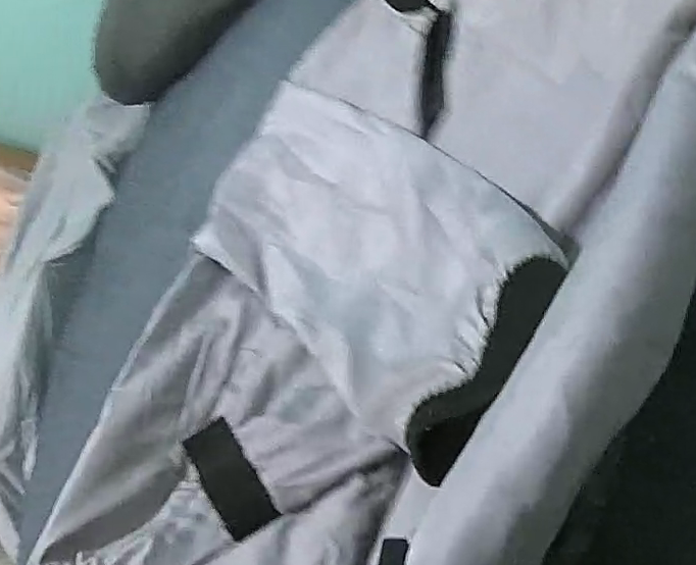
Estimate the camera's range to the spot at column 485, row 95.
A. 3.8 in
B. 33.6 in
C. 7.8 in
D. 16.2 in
D.
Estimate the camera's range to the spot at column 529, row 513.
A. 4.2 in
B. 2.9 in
A.
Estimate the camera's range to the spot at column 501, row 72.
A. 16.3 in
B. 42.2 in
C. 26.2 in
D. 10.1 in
A.
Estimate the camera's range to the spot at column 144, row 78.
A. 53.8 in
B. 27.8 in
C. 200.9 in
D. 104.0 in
A.
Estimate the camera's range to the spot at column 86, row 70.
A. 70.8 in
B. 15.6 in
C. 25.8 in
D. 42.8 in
A.
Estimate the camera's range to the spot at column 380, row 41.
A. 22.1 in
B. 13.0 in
A.
